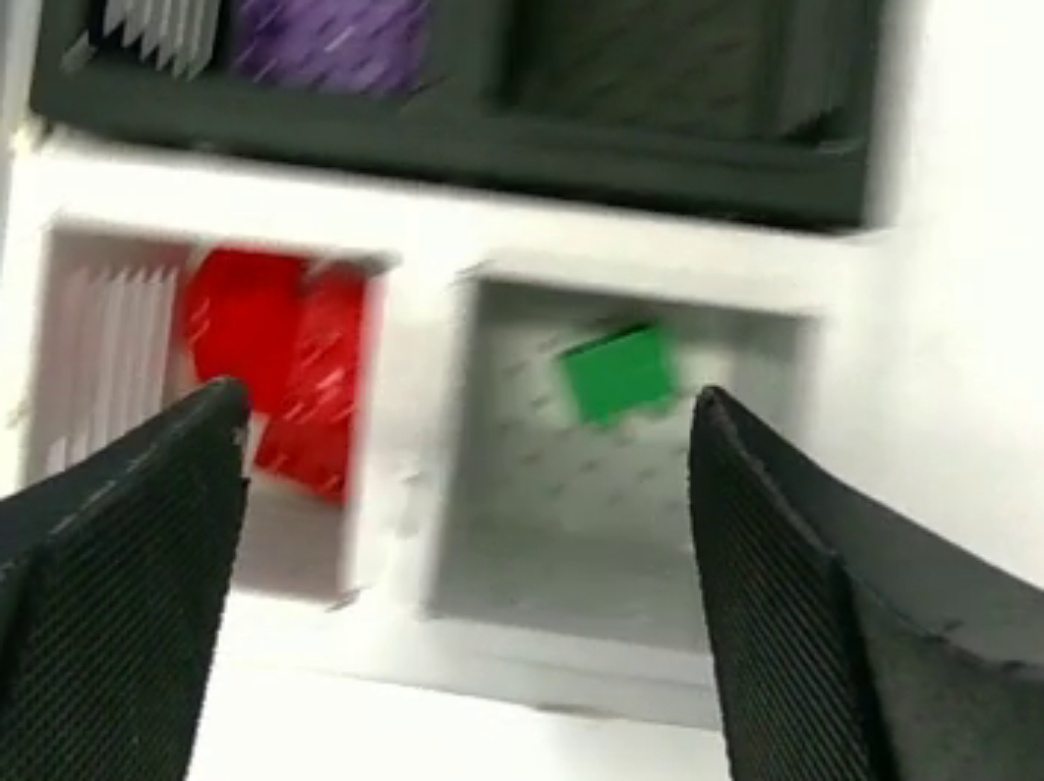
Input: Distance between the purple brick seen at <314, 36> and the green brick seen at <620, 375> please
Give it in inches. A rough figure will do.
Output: roughly 5 inches
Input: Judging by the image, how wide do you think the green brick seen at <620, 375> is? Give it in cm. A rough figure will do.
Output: roughly 3 centimeters
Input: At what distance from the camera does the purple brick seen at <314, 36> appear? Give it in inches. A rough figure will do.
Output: roughly 13 inches
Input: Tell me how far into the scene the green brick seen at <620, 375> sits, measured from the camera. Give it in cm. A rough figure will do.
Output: roughly 32 centimeters
